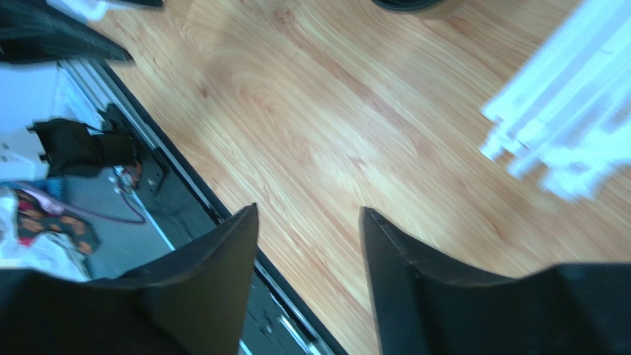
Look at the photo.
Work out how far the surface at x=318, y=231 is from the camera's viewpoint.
approximately 0.408 metres
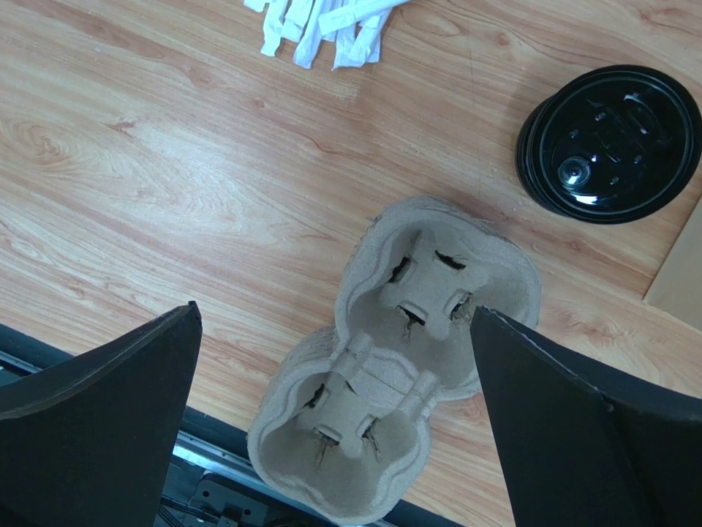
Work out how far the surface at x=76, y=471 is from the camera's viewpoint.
approximately 0.079 metres
